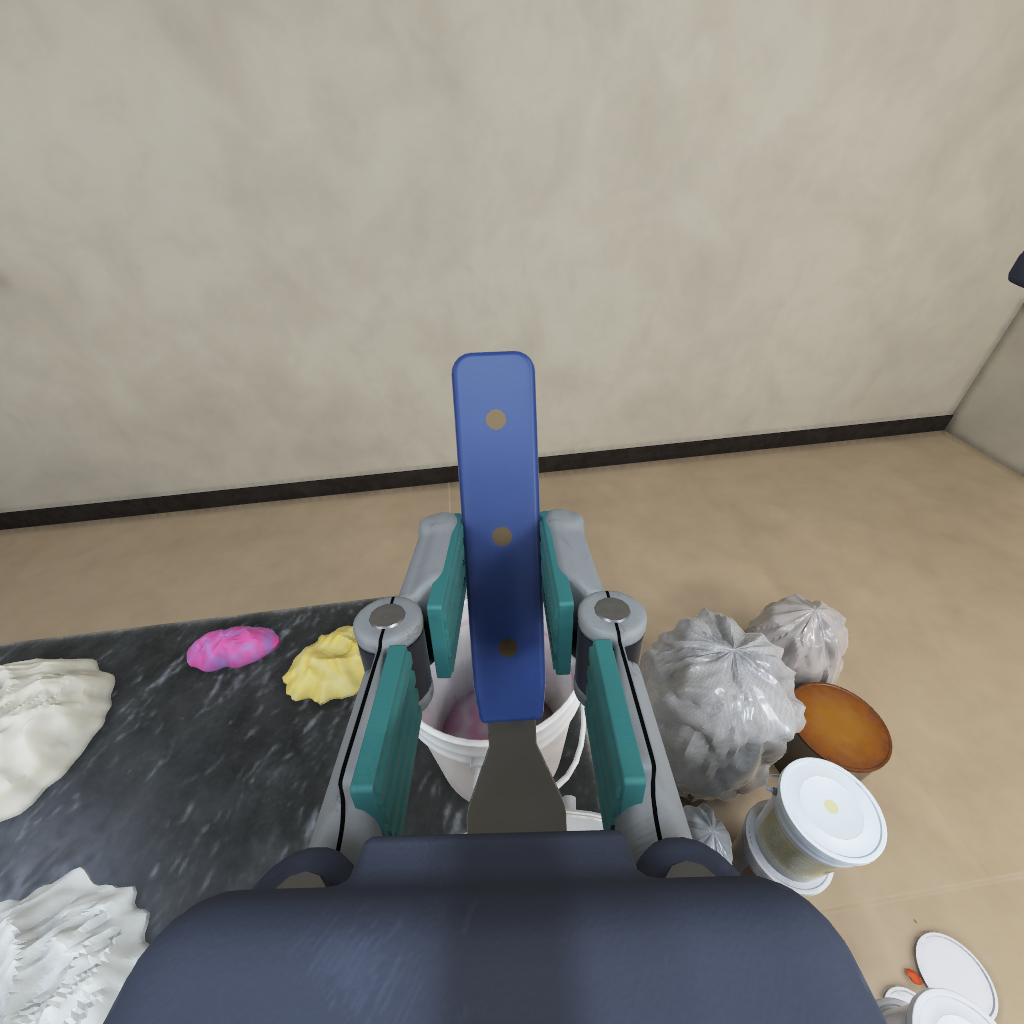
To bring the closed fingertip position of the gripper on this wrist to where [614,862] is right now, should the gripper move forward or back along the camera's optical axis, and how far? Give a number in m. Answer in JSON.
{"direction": "back", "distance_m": 0.083}

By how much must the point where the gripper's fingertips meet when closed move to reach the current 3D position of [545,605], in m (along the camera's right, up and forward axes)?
(0.012, -0.009, -0.003)

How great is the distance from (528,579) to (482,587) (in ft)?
0.047

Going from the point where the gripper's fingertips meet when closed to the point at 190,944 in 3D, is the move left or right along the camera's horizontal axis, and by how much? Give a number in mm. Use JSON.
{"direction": "left", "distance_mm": 27}

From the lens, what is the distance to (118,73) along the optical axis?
1284mm

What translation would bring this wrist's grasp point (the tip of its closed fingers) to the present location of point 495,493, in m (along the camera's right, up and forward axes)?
(-0.002, 0.023, 0.002)

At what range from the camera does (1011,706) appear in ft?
4.388

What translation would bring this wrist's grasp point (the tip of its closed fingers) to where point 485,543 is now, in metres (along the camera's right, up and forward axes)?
(-0.005, 0.008, 0.004)

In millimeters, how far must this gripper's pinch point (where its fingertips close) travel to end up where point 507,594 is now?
9

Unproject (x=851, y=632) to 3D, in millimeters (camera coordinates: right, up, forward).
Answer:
(1149, -408, 1548)

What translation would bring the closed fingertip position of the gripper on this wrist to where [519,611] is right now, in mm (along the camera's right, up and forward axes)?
(5, -13, 6)

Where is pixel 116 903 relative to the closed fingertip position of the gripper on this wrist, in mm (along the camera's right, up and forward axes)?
(-315, -297, 233)

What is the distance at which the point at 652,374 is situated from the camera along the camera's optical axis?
6.803 ft

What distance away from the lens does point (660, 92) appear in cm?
145.5

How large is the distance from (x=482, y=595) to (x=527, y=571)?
0.051ft

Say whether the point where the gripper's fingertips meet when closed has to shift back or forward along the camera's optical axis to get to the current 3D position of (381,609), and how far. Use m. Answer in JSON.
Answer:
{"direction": "back", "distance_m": 0.033}

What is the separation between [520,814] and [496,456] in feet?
0.398

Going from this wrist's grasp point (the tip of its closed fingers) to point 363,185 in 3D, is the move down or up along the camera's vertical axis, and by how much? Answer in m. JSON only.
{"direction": "up", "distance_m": 1.096}

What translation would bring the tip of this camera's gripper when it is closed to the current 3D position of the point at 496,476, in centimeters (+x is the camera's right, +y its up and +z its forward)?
(-0.2, 2.8, 0.2)

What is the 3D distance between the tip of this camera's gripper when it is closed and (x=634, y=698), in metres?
0.061
